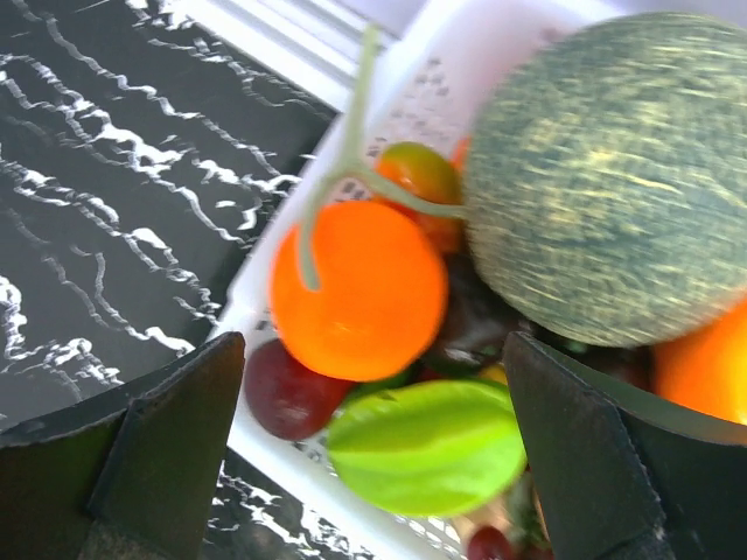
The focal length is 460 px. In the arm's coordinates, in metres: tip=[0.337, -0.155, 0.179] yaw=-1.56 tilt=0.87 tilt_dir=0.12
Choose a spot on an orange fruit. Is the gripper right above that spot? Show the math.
Orange fruit: pixel (371, 317)
Spot straight below the gripper: (383, 334)
Offset right in the picture ≈ -0.004 m
Offset up in the picture ≈ 0.006 m
Picture right, in the arm's axes = (cos(yaw), sin(yaw)) = (cos(-1.56), sin(-1.56)) = (0.011, -1.000)
Picture up, in the arm's axes = (-sin(yaw), cos(yaw)) = (1.000, 0.011)
Move = offset right × picture right + offset up × picture up = -0.004 × (0.011, -1.000) + 0.006 × (1.000, 0.011) = (0.006, 0.004) m
New position = tip + move = (0.337, -0.155) + (0.006, 0.004) = (0.343, -0.151) m
Length of the move = √(0.006² + 0.004²) = 0.007 m
Lined up (within 0.02 m)? 0.007 < 0.02, so yes
